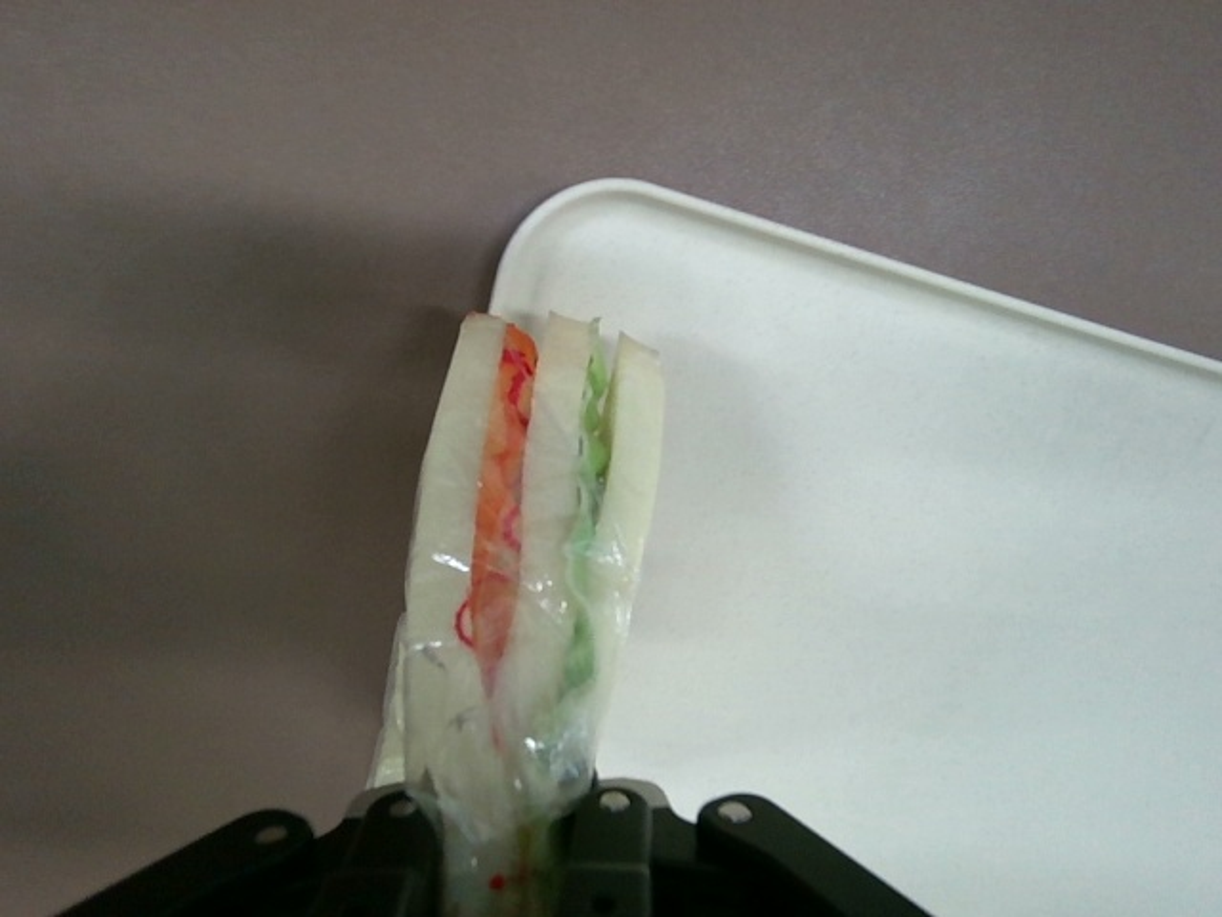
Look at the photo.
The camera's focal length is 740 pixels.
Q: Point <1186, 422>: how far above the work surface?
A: 0.0 inches
